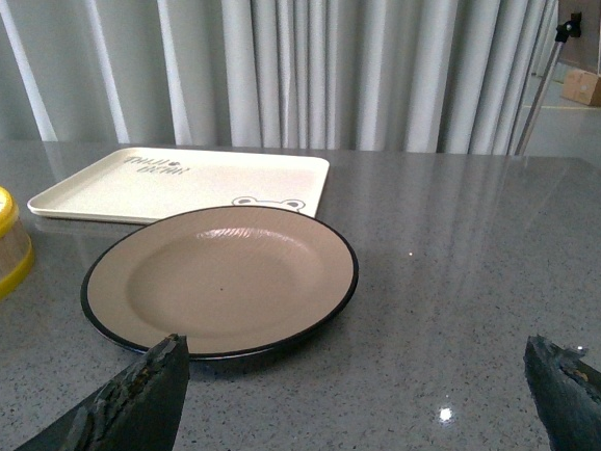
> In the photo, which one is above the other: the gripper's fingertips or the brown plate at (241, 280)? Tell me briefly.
In the photo, the brown plate at (241, 280) is above the gripper's fingertips.
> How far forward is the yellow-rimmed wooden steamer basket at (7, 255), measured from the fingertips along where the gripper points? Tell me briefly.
Approx. 10.0 inches.
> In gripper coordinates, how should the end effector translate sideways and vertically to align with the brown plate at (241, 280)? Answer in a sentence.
You'd move 3.0 inches to the left and 5.6 inches down.
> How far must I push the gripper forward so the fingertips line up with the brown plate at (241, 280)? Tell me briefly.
9.6 inches along the approach axis.
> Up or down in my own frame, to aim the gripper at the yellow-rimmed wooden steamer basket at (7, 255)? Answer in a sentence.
Go down.
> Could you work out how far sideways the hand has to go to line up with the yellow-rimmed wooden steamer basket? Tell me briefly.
Best guess: 11.7 inches to the left.
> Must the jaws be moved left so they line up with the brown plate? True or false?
True.
